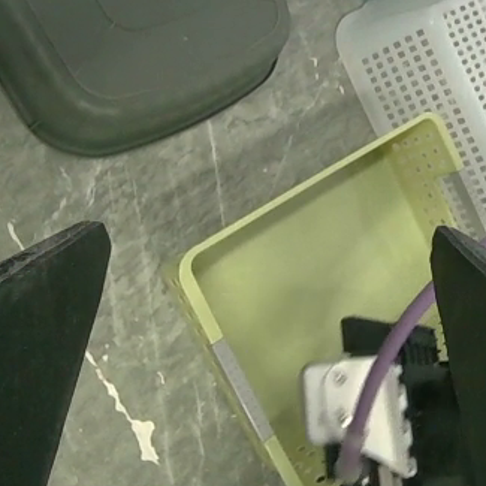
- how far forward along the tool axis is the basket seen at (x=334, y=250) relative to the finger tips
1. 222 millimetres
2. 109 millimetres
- 1
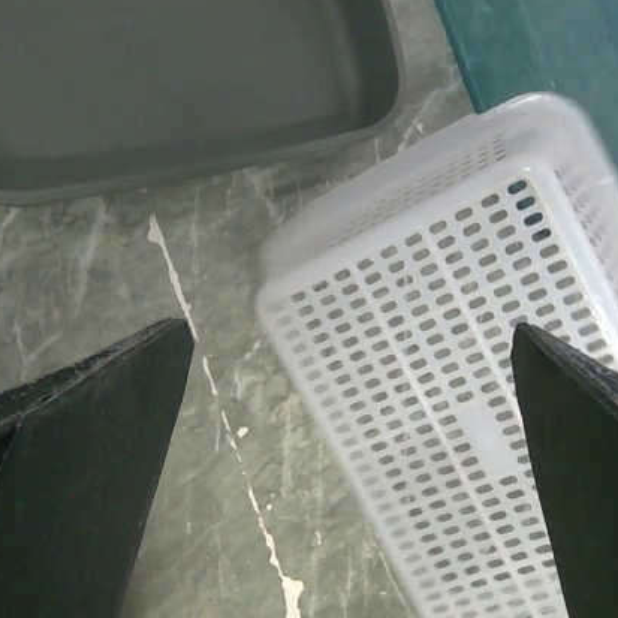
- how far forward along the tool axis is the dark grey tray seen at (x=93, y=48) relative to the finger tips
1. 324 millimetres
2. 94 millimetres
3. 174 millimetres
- 1
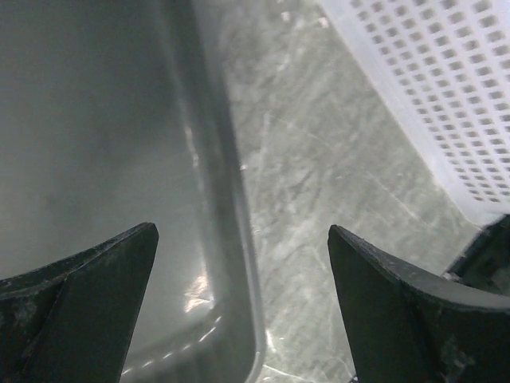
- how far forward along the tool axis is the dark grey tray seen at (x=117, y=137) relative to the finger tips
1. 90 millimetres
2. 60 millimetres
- 1
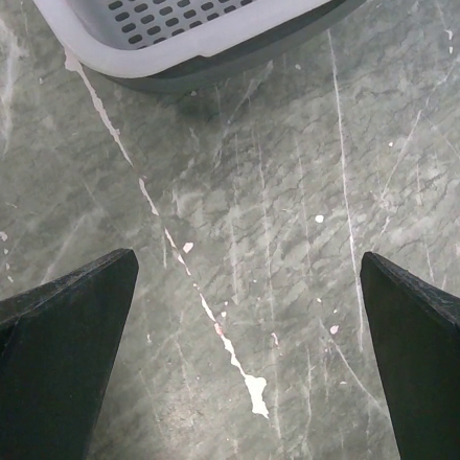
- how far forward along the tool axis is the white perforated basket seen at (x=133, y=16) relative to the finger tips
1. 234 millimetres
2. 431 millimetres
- 1
